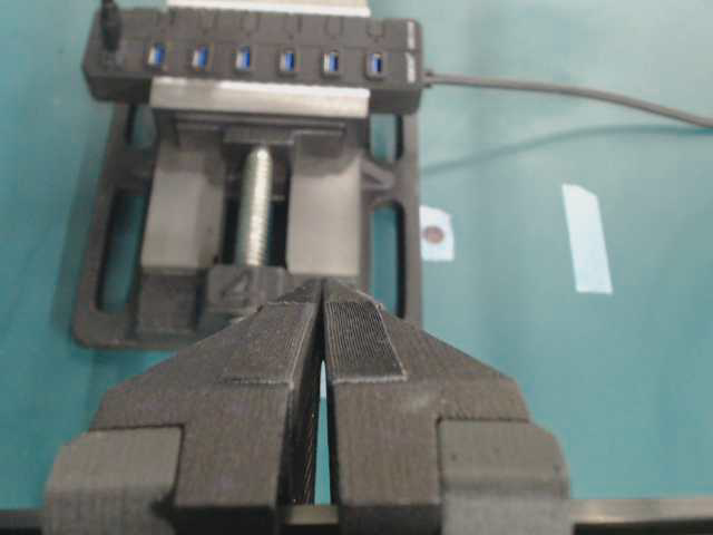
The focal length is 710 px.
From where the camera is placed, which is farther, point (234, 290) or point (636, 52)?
point (636, 52)

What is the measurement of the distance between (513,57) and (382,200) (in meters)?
0.130

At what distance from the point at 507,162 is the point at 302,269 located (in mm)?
137

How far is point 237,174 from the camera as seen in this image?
1.105 ft

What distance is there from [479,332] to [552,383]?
40mm

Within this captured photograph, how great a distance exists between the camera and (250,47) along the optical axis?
325 mm

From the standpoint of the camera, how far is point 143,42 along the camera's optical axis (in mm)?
324

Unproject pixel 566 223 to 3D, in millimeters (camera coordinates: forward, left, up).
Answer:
(360, -113, 20)

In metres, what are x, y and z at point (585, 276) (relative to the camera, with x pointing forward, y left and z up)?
(0.348, -0.119, -0.007)

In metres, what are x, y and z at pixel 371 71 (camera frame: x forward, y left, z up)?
(0.321, -0.013, 0.087)

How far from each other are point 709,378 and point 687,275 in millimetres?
53

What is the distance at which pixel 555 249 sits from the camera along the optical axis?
1.160 feet

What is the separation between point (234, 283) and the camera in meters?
0.279

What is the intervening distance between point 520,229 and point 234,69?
16.0 cm

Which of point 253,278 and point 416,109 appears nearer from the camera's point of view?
point 253,278

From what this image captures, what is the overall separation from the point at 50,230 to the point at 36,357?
2.53 inches

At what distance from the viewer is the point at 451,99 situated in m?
0.392

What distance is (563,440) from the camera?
31.2cm

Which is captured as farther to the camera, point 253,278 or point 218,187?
point 218,187

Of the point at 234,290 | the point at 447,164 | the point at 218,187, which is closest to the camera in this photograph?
the point at 234,290

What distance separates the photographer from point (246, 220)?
30.7 centimetres

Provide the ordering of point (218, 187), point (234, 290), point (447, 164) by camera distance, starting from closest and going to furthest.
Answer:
1. point (234, 290)
2. point (218, 187)
3. point (447, 164)

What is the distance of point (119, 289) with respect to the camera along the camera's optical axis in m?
0.331
